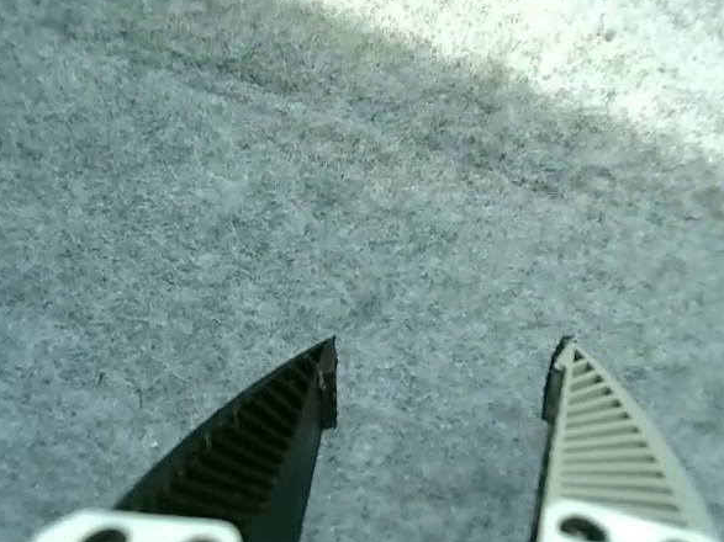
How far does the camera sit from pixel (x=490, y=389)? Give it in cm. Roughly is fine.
16 cm
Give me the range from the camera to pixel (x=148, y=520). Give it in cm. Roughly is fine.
8 cm
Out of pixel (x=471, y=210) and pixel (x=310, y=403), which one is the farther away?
pixel (x=471, y=210)
